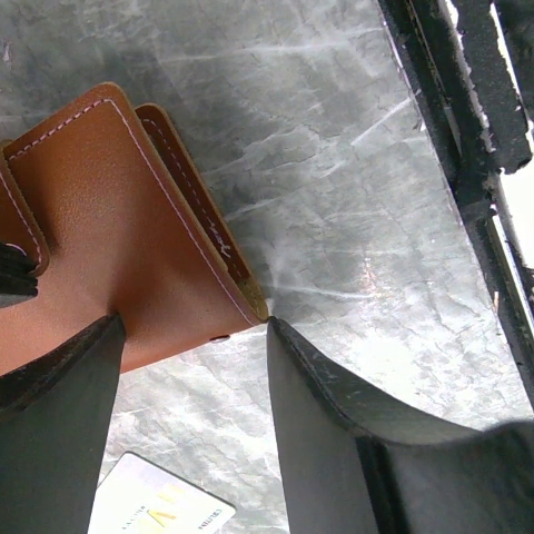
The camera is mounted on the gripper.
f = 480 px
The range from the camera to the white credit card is 8.3 in.
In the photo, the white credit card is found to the left of the gripper.
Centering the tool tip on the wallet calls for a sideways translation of 1.1 in left.
